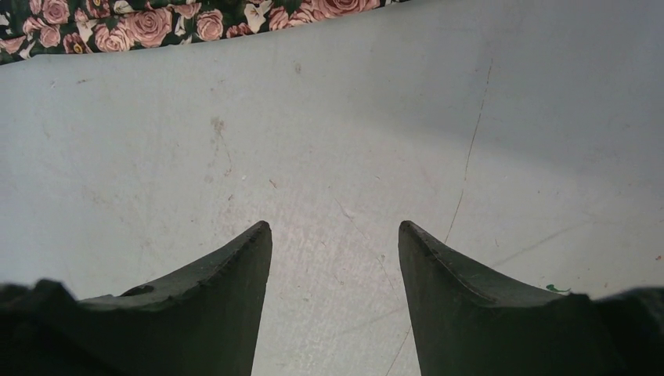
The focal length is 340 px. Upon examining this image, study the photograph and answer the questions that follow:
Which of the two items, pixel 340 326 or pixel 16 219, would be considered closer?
pixel 340 326

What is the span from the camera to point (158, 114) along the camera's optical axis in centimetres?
24.7

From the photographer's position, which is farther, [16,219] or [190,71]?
[16,219]

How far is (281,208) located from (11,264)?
12.40 inches

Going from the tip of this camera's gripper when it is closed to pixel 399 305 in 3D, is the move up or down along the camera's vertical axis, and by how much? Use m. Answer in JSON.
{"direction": "down", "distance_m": 0.062}

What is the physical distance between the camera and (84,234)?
29.9 cm

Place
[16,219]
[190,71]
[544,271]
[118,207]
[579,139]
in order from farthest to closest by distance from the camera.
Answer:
[16,219] → [118,207] → [190,71] → [544,271] → [579,139]

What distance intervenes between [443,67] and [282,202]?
0.437 ft

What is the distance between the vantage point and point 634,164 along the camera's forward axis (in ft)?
0.568

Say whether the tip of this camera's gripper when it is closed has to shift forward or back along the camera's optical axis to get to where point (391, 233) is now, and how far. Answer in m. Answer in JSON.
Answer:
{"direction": "forward", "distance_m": 0.070}

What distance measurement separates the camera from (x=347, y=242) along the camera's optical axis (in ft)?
0.752

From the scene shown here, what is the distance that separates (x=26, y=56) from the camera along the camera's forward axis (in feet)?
0.863

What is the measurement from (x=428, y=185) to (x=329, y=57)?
9.8cm

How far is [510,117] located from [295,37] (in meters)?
0.134

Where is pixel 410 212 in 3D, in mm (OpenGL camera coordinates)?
(48, -15, -212)

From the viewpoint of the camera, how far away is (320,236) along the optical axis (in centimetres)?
23.4

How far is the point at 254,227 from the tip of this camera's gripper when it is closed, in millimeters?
35

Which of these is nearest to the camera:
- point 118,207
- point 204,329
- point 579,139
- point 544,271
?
point 204,329

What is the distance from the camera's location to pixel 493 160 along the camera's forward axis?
191mm

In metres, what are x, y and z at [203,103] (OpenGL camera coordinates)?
(-0.091, 0.059, -0.234)

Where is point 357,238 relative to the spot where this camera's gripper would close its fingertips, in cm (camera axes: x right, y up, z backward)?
(1.6, -1.6, -7.7)

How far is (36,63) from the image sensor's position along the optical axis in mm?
267

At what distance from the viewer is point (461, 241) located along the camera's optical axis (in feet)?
0.681

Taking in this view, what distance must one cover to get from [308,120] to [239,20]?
2.92 inches

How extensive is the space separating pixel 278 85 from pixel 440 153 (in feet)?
0.360

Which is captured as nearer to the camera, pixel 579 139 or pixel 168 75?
pixel 579 139

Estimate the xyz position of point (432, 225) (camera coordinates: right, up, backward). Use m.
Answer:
(0.061, -0.023, -0.210)
